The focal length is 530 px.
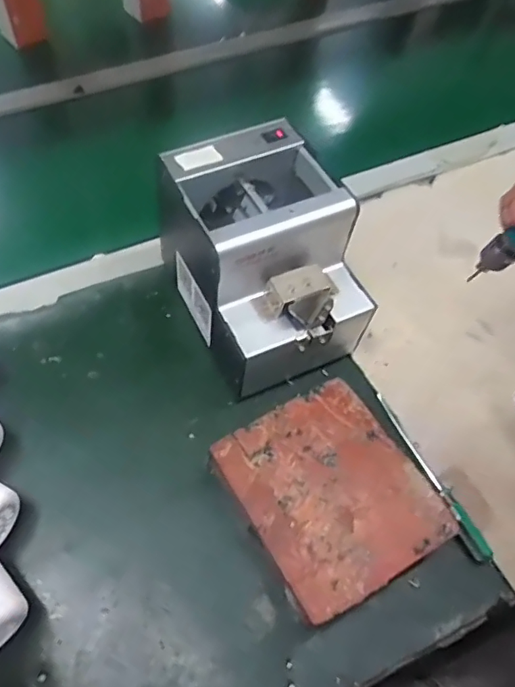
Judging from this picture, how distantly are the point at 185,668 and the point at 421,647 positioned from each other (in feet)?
0.548

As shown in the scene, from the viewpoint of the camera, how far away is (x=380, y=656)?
1.264ft

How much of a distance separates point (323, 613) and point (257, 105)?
0.965m

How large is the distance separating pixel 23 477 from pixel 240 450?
18.3 centimetres

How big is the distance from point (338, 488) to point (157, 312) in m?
0.242

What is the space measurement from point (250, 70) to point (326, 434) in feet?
2.533

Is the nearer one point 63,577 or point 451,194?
point 63,577

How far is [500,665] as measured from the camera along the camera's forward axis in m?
0.509

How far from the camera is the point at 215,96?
99.9 cm

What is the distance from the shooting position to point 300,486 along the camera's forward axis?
1.323 feet

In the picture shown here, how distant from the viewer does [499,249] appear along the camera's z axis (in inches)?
15.93

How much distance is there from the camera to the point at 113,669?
0.361 metres

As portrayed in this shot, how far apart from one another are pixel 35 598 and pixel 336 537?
0.742 feet

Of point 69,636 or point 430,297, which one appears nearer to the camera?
point 69,636

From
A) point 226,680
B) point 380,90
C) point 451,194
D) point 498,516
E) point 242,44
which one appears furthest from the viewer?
point 380,90

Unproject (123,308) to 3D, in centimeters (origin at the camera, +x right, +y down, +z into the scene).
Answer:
(-13.5, -3.5, 51.0)

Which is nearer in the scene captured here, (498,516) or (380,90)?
(498,516)

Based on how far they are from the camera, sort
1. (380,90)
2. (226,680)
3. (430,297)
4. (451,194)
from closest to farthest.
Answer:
(226,680) → (430,297) → (451,194) → (380,90)

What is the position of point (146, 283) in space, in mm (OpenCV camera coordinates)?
(-116, -62, 529)

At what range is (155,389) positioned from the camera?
481 millimetres

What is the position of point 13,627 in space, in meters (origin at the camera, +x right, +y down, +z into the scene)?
(-0.168, 0.195, 0.346)

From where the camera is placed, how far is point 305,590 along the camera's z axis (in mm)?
368

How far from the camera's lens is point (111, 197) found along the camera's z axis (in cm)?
100.0
